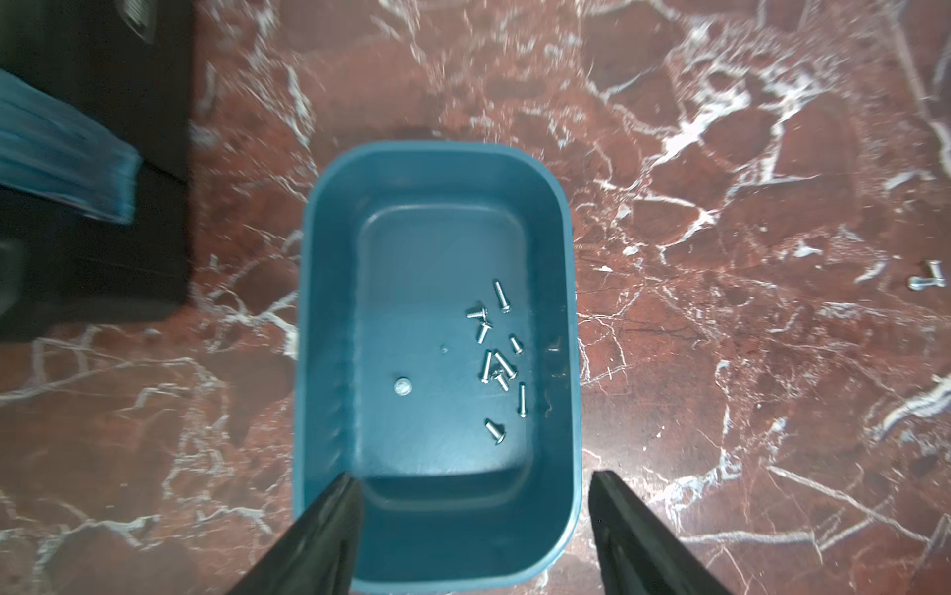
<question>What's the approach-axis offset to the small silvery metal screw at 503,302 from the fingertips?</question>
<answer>approximately 6.6 inches</answer>
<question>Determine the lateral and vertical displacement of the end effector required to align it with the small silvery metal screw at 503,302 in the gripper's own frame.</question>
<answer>right by 0.9 inches / down by 1.3 inches</answer>
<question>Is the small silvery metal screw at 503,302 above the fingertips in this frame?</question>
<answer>yes</answer>
